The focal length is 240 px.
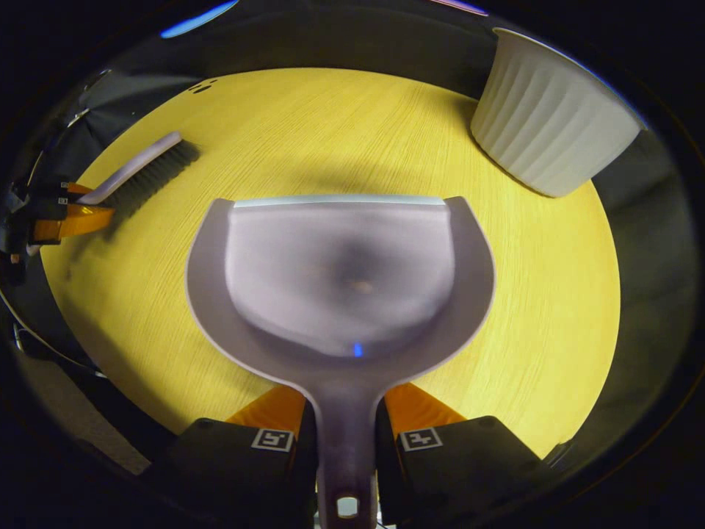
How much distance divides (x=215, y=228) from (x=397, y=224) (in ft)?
0.47

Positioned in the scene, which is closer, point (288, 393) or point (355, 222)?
point (288, 393)

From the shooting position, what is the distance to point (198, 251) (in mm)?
142

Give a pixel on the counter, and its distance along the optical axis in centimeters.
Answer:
(534, 294), 18.3 centimeters

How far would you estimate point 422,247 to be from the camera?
0.17 meters

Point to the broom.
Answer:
(141,173)

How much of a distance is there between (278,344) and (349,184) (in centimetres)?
16.7

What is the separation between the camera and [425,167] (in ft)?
0.73

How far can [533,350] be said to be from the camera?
0.541 feet

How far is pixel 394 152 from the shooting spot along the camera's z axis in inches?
8.95

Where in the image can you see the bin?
(552, 125)

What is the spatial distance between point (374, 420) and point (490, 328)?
0.456 ft

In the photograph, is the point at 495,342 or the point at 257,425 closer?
the point at 257,425

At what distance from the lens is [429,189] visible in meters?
0.21

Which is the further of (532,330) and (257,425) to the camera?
(532,330)

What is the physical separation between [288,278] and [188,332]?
0.347ft

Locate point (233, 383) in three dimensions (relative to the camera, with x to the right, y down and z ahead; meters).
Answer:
(-0.093, 0.106, 0.145)

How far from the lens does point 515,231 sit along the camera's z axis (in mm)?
204

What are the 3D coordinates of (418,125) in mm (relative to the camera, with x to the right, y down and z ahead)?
(89, -207, 250)

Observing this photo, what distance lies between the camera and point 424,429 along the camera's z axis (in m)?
0.07

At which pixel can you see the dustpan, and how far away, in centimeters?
(343, 272), 17.0 centimeters
